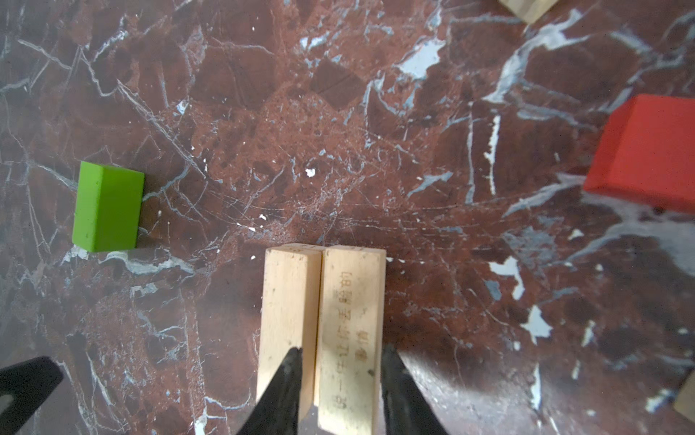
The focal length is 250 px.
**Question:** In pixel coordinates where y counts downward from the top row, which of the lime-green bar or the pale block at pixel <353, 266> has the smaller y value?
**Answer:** the lime-green bar

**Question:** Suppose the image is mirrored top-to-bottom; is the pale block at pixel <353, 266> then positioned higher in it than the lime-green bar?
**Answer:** yes

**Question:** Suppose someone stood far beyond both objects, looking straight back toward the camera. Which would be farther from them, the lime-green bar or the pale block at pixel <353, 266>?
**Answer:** the pale block

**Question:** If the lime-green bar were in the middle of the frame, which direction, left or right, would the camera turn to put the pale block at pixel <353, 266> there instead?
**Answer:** right

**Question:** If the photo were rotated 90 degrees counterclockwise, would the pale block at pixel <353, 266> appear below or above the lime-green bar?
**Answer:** above

